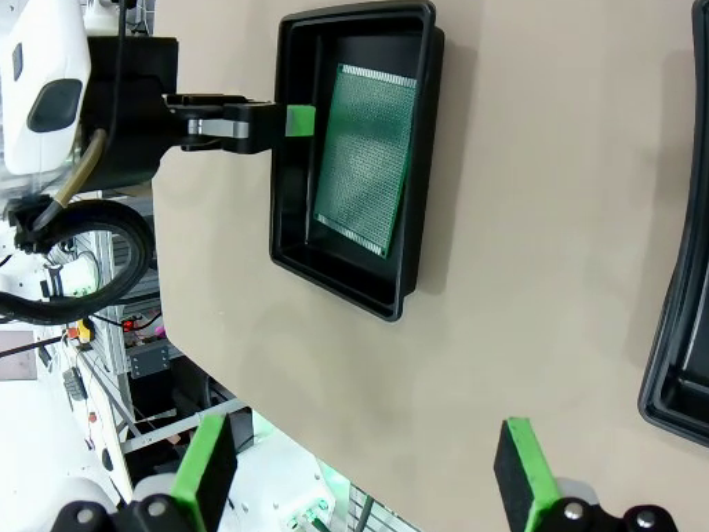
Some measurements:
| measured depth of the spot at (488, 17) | 9.6 in |
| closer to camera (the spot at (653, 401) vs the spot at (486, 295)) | The spot at (653, 401) |
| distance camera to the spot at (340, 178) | 13.7 in |
